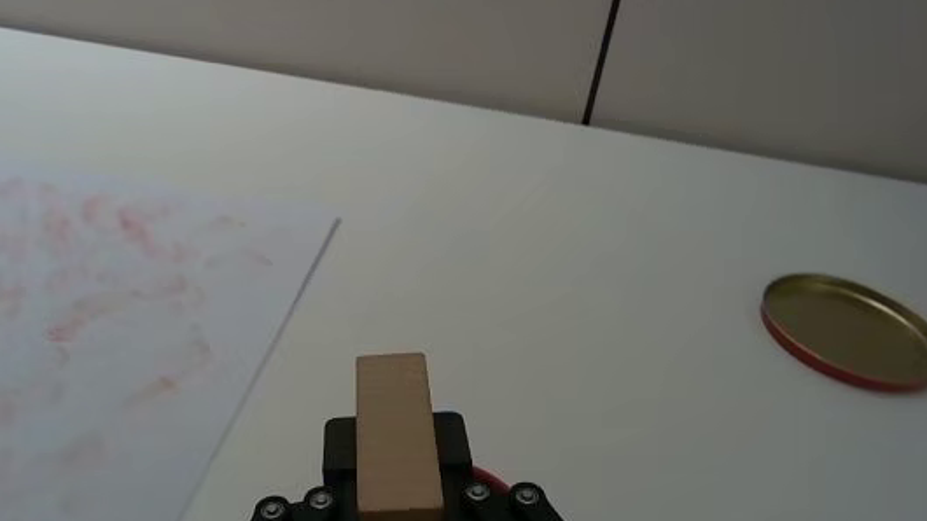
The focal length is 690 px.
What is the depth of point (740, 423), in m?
0.240
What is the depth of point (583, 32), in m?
0.383
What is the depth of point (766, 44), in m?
0.361
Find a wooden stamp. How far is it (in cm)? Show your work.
Pixel: (394, 418)
Edge pixels: (355, 467), (438, 463)
Size in the image = √((438 - 355)² + (467 - 463)²) = 83 px
Real size ≈ 1.8 cm
Distance from the camera = focal length × real size / size in the image = 690 × 1.8 / 83 = 15.0 cm
